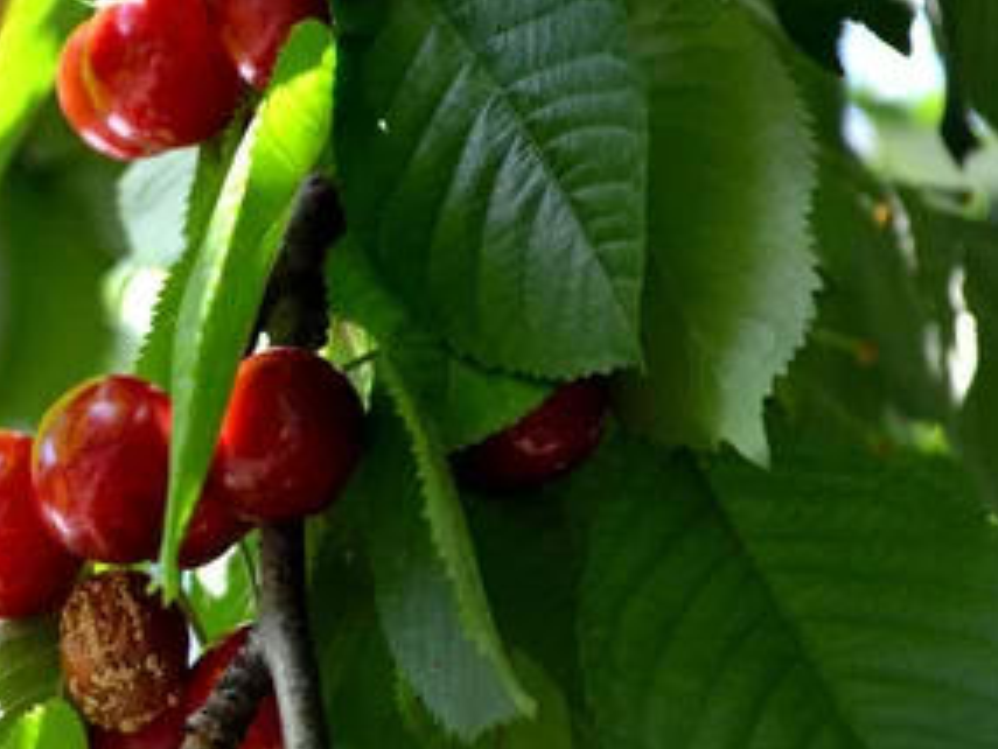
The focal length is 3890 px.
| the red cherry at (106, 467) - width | 2.2 cm |
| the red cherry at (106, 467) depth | 46.1 cm |
